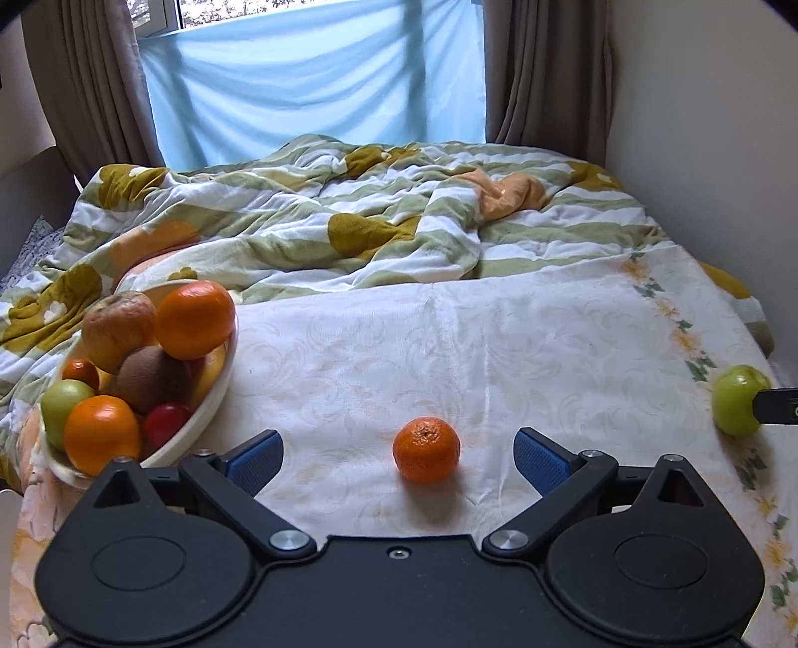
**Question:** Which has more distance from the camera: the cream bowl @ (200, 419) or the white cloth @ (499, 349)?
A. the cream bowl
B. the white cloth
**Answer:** B. the white cloth

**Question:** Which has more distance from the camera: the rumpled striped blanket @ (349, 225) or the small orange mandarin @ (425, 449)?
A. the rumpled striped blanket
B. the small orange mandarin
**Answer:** A. the rumpled striped blanket

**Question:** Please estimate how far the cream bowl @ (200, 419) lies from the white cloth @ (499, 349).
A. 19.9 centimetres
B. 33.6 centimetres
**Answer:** A. 19.9 centimetres

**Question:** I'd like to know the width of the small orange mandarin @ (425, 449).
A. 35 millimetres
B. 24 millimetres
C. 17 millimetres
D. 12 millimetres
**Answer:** A. 35 millimetres

